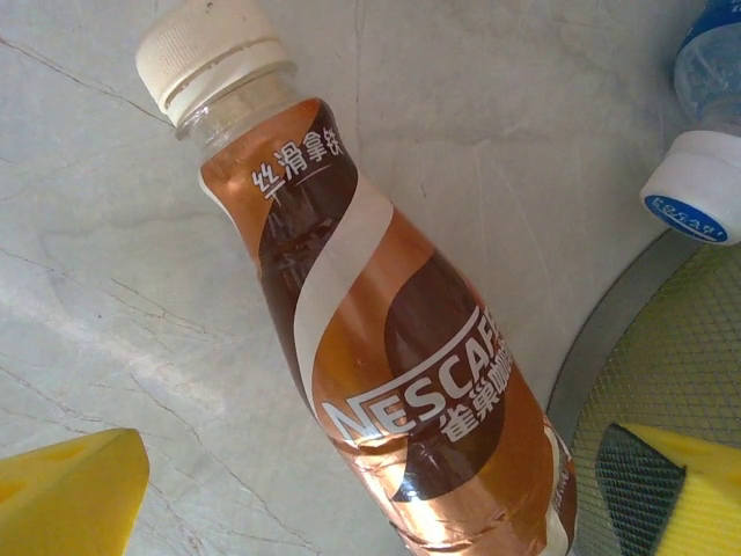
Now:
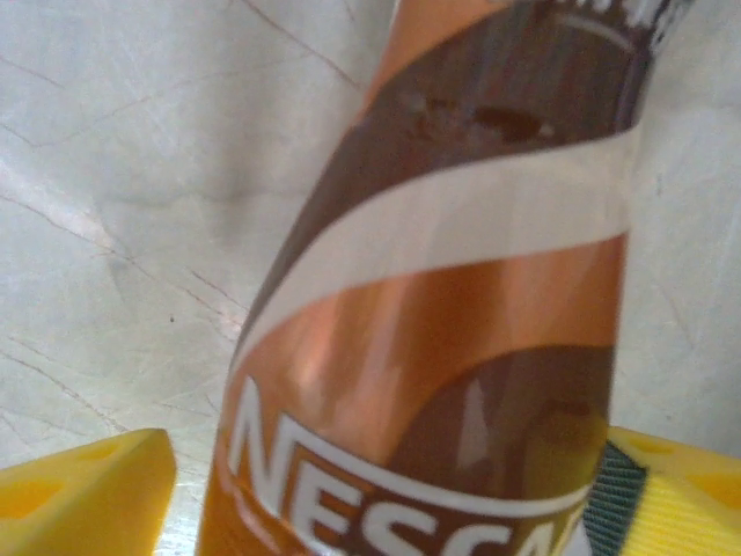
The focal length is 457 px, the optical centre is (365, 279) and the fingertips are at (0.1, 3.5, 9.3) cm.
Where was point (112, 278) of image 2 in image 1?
[53, 288]
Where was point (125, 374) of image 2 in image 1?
[67, 362]
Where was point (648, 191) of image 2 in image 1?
[419, 197]
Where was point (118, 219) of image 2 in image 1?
[55, 246]
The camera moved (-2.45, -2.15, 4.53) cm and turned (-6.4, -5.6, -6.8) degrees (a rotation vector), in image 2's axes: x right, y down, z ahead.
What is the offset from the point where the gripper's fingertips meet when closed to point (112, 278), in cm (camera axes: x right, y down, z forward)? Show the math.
Match in image 1: (53, 288)
Lens distortion: small
Without the rotation = (53, 288) rotated by (6.4, 5.6, 6.8) degrees = (116, 205)
Shift in y = 205 - 278 = -73 px
Pixels from centre = 205 - 279 = -74 px
Depth = (focal length * move down - pixels from centre * move ahead) / shift = (457 * (-2.15) - (-74) * 4.53) / (-73) = (-982.55 - (-335.22)) / (-73) = -647.33 / (-73) = 8.9 cm
Right of the camera = (x - centre x) * depth / focal length = (112 - 365) * 8.9 / 457 = -4.9 cm
Down from the camera = (y - centre y) * depth / focal length = (278 - 279) * 8.9 / 457 = 0.0 cm
Offset = (right, down, depth) - fingertips = (-4.9, 0.0, 8.9) - (0.1, 3.5, 9.3) = (-5.0, -3.5, -0.4) cm
Would the fingertips close on that exact spot? no
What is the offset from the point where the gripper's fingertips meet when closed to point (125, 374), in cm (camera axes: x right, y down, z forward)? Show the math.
Match in image 1: (67, 362)
Lens distortion: small
Without the rotation = (67, 362) rotated by (6.4, 5.6, 6.8) degrees = (125, 276)
Shift in y = 276 - 374 = -98 px
Pixels from centre = 276 - 279 = -3 px
Depth = (focal length * move down - pixels from centre * move ahead) / shift = (457 * (-2.15) - (-3) * 4.53) / (-98) = (-982.55 - (-13.59)) / (-98) = -968.96 / (-98) = 9.9 cm
Right of the camera = (x - centre x) * depth / focal length = (125 - 365) * 9.9 / 457 = -5.2 cm
Down from the camera = (y - centre y) * depth / focal length = (374 - 279) * 9.9 / 457 = 2.1 cm
Offset = (right, down, depth) - fingertips = (-5.2, 2.1, 9.9) - (0.1, 3.5, 9.3) = (-5.3, -1.4, 0.6) cm
Would the fingertips close on that exact spot? no
